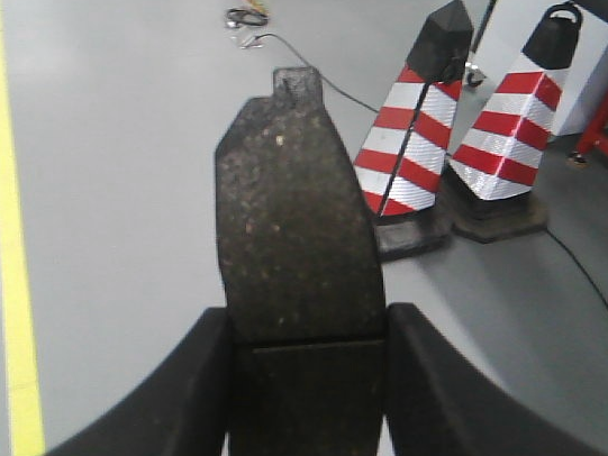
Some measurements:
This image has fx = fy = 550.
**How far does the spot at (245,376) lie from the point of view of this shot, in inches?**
It's 4.8 inches away.

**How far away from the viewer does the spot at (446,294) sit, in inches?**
That's 60.0 inches.

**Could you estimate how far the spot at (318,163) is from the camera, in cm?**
Somewhere near 12.4 centimetres.

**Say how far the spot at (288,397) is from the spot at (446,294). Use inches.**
They're about 57.5 inches apart.

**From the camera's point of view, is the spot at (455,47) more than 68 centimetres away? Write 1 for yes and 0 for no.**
1

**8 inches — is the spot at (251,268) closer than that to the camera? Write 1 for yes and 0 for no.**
1

